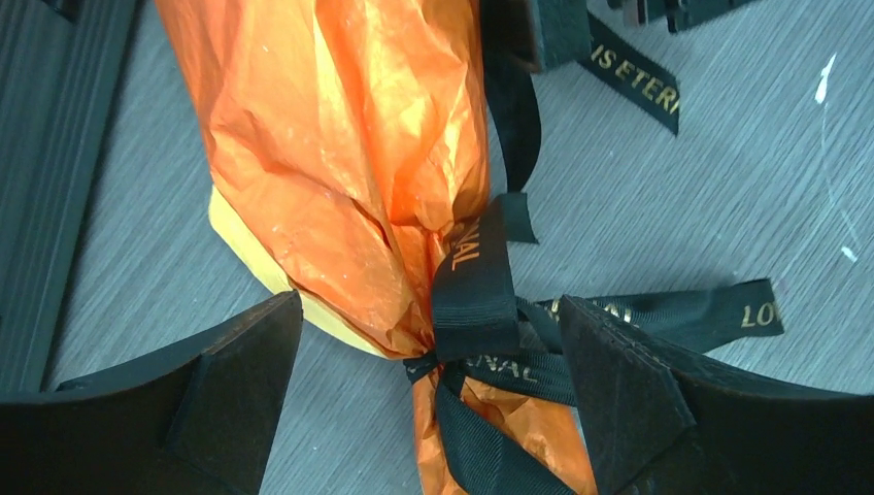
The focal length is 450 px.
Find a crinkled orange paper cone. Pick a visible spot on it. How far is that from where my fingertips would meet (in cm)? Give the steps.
Where the fingertips would meet: pixel (427, 303), depth ≈ 14.9 cm
Crinkled orange paper cone: pixel (335, 83), depth ≈ 14.2 cm
Ahead = object depth - fingertip depth = 14.2 - 14.9 = -0.7 cm
Right of the fingertips ≈ -2.9 cm
Down from the fingertips ≈ -7.1 cm
Total distance = √(ahead² + right² + down²) = √((-0.7)² + (-2.9)² + (-7.1)²) = 7.7 cm
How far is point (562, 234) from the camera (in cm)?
22.9
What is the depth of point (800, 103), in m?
0.226
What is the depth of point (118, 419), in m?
0.064
